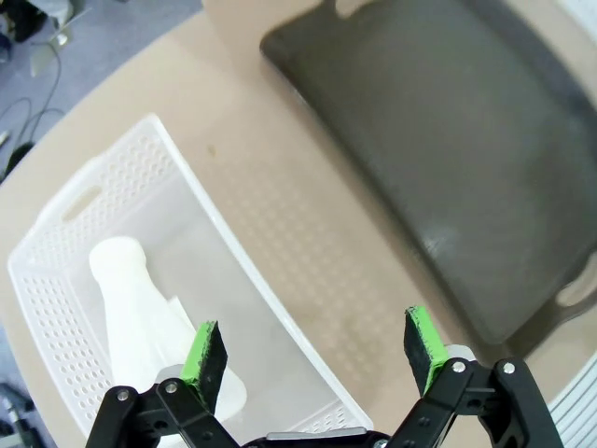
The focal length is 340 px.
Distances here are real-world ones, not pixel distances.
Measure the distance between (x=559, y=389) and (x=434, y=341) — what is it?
0.281 m

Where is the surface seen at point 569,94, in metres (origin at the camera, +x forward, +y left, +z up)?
(0.279, -0.316, 0.155)

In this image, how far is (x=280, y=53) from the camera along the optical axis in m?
0.307

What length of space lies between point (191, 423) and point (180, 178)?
0.264m

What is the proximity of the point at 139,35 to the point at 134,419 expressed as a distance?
186.8 centimetres

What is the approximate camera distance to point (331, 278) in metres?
0.280

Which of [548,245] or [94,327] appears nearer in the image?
[548,245]

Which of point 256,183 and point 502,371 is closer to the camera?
point 502,371

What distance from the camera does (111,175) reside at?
0.837 ft

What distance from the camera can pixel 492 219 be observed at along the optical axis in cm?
27.1

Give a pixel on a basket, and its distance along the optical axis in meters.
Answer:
(224, 233), 0.220 meters

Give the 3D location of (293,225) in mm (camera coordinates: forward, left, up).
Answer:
(291, 4, 3)

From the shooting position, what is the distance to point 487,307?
0.260m

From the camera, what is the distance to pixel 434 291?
10.61 inches

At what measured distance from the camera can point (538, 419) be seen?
64mm

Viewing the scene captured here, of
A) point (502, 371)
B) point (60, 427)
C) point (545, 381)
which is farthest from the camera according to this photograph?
point (60, 427)

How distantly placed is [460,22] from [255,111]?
0.260m

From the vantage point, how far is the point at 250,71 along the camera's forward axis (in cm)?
32.4
